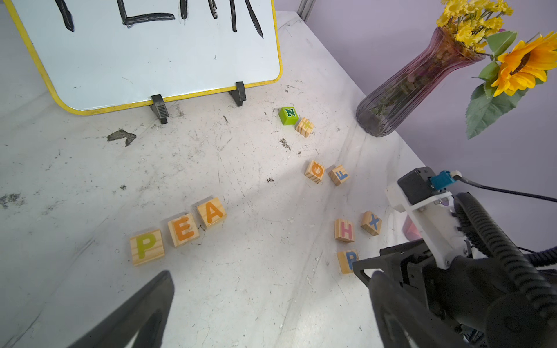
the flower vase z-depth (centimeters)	41.6
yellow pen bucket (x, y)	Not visible
